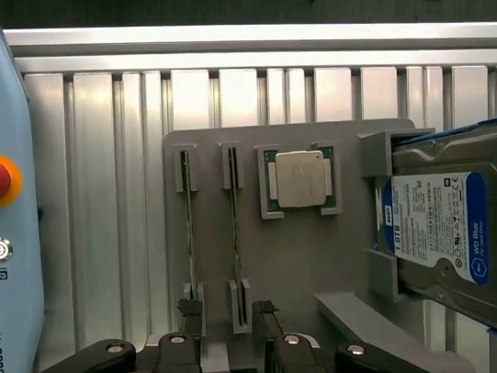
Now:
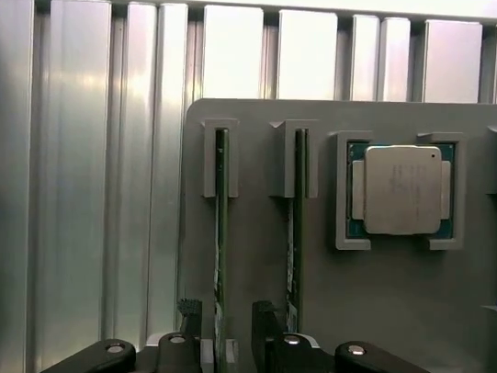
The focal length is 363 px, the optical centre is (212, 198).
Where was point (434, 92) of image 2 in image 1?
[323, 113]
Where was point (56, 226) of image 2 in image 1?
[86, 218]
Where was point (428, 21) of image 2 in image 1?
[315, 69]
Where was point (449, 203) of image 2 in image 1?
[331, 185]
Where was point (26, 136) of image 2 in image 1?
[63, 162]
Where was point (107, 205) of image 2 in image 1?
[118, 202]
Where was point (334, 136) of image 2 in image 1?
[256, 148]
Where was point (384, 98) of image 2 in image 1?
[290, 120]
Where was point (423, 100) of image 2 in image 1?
[316, 119]
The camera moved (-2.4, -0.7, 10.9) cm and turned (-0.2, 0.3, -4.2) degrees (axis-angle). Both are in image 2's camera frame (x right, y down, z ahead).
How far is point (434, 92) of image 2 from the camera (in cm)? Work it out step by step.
Same point in image 1: (323, 113)
Lens distortion: small
Without the rotation = (323, 113) rotated by (0.2, -0.3, 4.2) degrees = (327, 120)
Shift in x = 327 - 434 = -107 px
Pixels from centre = 327 - 212 = 115 px
Depth = (focal length * move right - pixels from centre * move ahead) / shift = (363 * (-2.4) - 115 * 10.9) / (-107) = (-871.2 - 1253.5) / (-107) = -2124.7 / (-107) = 19.9 cm
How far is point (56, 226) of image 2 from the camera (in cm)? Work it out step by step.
Same point in image 1: (86, 218)
Lens distortion: small
Without the rotation = (86, 218) rotated by (0.2, -0.3, 4.2) degrees = (83, 207)
Shift in x = 83 - 56 = 27 px
Pixels from centre = 83 - 212 = -129 px
Depth = (focal length * move right - pixels from centre * move ahead) / shift = (363 * (-2.4) - (-129) * 10.9) / 27 = (-871.2 - (-1406.1)) / 27 = 534.9 / 27 = 19.8 cm
